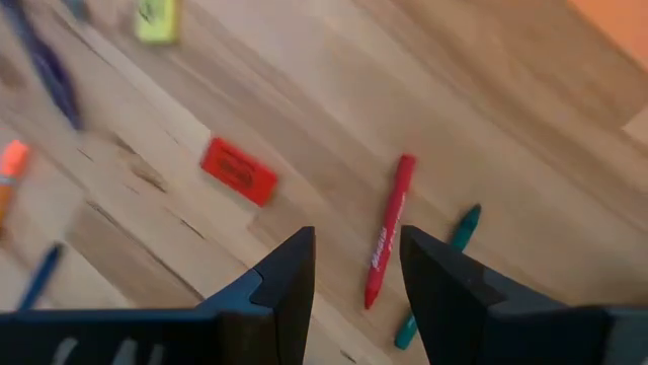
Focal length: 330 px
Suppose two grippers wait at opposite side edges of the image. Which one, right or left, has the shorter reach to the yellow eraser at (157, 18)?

Left.

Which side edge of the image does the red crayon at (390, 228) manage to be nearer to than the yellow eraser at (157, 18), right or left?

Right.

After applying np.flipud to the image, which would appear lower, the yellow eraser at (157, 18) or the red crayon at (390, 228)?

The yellow eraser.

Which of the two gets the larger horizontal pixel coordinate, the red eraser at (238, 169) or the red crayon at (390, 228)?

The red crayon.

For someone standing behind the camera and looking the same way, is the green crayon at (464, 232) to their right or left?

Right.

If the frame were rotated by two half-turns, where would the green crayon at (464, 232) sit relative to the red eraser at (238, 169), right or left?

Right.

